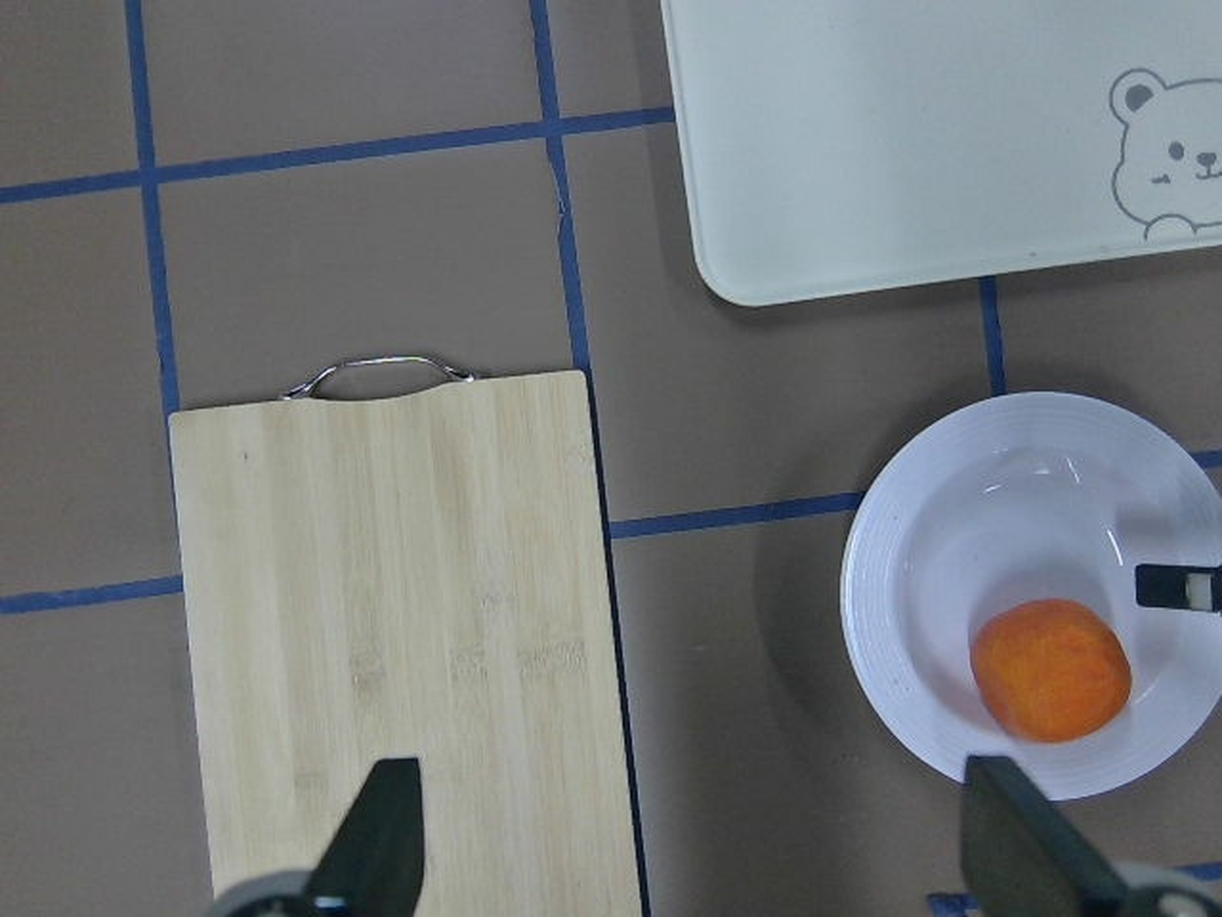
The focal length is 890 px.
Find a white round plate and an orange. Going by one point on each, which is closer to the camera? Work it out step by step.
White round plate: at (1037, 495), depth ~ 50.4 cm
Orange: at (1051, 667), depth ~ 44.8 cm
Comparison: 44.8 < 50.4
Closer to the camera: orange
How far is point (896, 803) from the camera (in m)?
0.514
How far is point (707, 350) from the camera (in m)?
0.517
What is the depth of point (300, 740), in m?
0.503
